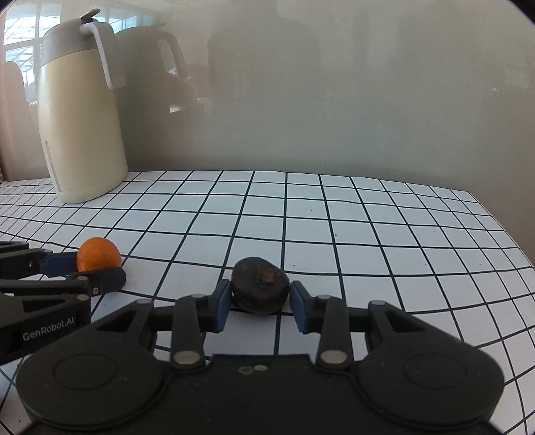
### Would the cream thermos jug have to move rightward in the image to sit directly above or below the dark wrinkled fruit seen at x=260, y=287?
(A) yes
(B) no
(A)

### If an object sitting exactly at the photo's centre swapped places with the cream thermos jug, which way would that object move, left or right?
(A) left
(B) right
(A)

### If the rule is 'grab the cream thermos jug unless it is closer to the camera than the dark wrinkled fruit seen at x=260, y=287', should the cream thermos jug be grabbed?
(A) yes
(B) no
(A)

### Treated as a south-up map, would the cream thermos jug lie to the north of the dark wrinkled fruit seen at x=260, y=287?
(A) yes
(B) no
(B)

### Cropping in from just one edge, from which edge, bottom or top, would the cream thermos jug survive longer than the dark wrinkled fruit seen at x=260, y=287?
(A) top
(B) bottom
(B)

